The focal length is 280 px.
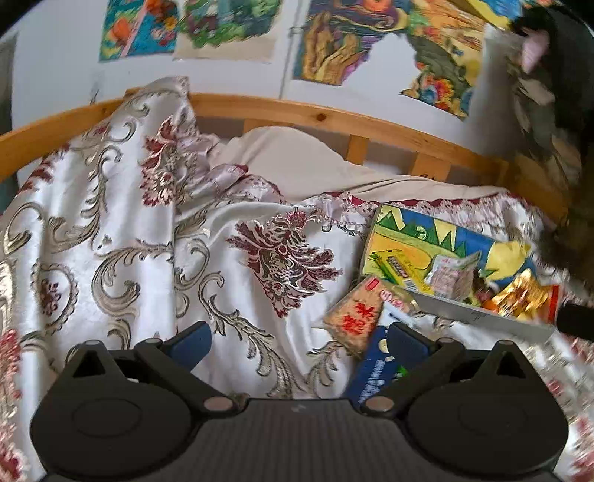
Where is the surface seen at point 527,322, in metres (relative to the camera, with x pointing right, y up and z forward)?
(0.334, -0.094, 0.292)

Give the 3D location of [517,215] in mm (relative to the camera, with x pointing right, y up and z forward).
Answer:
(519, 99, 499)

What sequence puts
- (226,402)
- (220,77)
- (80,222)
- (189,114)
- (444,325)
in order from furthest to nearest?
(220,77) > (189,114) > (444,325) > (80,222) > (226,402)

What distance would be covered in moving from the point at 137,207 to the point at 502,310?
52.8 centimetres

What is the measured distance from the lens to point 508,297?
33.2 centimetres

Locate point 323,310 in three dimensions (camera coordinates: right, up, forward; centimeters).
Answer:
(2.9, -6.3, 32.6)

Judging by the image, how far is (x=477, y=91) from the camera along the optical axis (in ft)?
1.908

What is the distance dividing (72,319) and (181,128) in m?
0.385

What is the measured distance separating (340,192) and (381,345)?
34.5 centimetres

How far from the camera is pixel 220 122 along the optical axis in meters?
0.570

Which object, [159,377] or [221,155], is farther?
[221,155]

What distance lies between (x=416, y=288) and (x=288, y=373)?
9.23 inches

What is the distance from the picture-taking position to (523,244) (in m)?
0.449

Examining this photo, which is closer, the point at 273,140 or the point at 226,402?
the point at 226,402

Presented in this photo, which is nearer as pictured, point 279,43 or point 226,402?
point 226,402

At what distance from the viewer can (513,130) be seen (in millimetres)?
637

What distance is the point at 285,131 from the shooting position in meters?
0.547

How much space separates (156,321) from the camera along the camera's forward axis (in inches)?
8.37

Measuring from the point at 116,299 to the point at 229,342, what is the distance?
11.4cm

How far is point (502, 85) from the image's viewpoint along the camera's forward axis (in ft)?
1.823

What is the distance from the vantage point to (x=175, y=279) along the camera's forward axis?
0.961ft

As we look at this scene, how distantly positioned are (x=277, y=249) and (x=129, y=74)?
2.106ft

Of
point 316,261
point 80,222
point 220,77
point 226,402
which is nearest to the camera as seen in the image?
point 226,402
